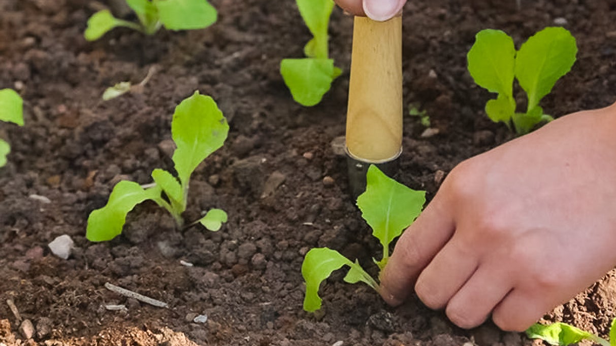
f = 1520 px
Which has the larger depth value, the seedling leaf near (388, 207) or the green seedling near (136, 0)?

The green seedling.

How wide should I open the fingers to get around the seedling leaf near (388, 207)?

3.2 cm.

